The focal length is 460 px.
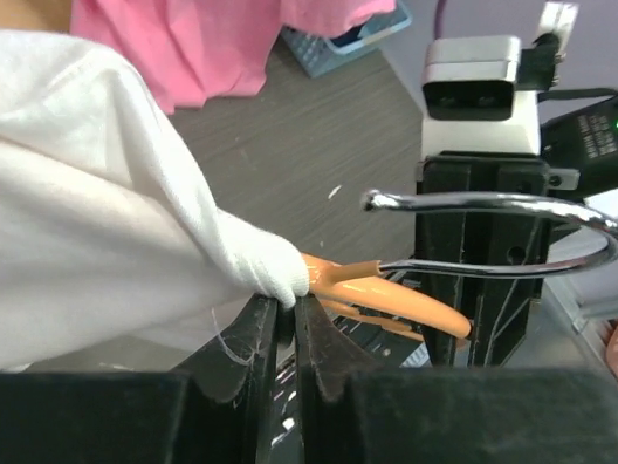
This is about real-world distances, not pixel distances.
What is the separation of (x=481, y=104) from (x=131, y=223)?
17.8cm

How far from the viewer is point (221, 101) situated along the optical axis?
672 millimetres

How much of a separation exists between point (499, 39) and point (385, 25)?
24.58 inches

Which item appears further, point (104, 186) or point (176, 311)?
point (176, 311)

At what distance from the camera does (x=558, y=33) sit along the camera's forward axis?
0.217 metres

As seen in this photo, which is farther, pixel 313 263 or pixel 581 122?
pixel 581 122

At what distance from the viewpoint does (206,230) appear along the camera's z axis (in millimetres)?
128

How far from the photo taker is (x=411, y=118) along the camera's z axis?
84.7cm

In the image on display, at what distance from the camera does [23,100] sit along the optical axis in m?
0.120

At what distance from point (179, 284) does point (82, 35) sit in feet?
1.682

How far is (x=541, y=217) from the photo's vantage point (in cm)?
22.3

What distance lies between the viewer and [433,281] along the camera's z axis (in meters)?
0.236

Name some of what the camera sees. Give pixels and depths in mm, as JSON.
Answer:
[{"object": "t-shirt", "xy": [69, 206], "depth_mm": 130}]

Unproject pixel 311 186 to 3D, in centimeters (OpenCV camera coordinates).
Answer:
(0.4, -6.7, 69.6)

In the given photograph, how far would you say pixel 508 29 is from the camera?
744 millimetres

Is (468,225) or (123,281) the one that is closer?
(123,281)

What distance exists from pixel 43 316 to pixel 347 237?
55.8 centimetres

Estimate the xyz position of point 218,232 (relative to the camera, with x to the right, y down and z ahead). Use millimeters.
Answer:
(-26, 0, 128)
